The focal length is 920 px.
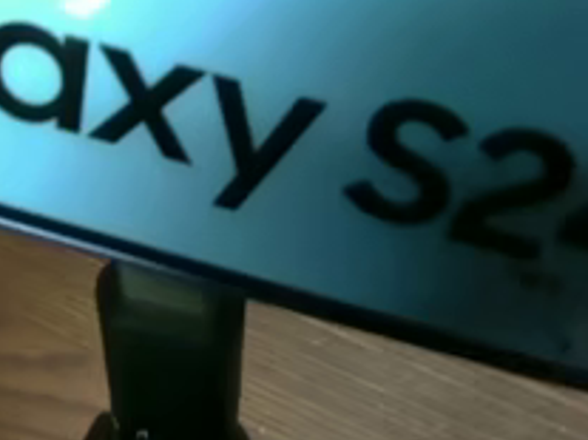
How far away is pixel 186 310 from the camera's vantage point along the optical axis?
81mm

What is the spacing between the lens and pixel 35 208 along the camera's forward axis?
60 millimetres

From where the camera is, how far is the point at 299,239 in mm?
57

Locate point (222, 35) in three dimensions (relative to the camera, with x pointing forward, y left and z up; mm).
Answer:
(51, 4, 10)

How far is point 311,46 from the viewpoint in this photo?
5.0 cm

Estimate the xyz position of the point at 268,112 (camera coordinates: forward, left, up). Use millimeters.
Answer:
(53, 2, 6)

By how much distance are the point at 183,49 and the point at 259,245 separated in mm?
14

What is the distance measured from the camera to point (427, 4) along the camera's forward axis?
0.048m

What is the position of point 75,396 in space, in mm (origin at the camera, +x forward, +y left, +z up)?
(398, 95, -75)

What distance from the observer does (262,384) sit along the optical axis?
1.223 ft

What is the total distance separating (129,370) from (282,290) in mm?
30

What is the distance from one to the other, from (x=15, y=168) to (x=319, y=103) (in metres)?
0.021

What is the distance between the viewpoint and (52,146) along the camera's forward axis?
0.186ft

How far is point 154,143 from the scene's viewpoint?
0.055m

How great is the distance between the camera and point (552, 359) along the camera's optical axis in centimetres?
6.0
